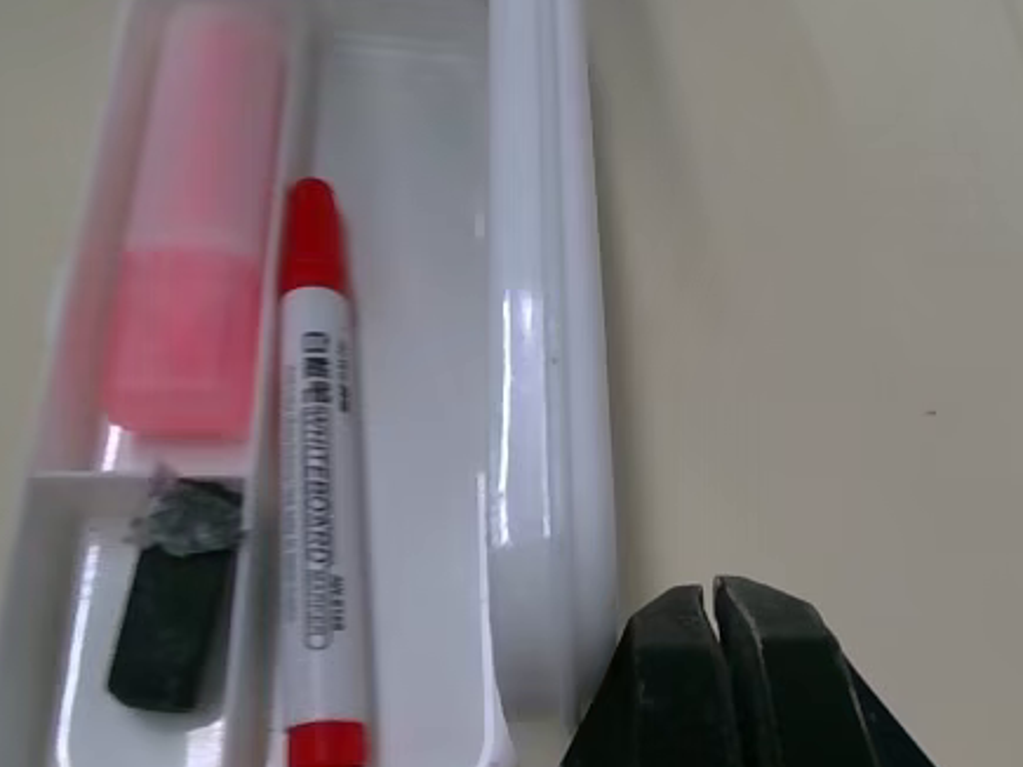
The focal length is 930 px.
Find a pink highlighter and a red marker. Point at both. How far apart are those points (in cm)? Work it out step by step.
Pink highlighter: at (191, 314), depth ≈ 17.9 cm
Red marker: at (316, 481), depth ≈ 17.2 cm
Offset in the image plane ≈ 4.3 cm
Depth offset = 17.9 − 17.2 = 0.7 cm
Straight-line distance = √(offset in the image plane² + depth offset²) = √(4.3² + 0.7²) = 4.4 cm
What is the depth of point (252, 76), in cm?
21.7
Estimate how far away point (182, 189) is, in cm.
19.2
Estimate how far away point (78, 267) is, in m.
0.185
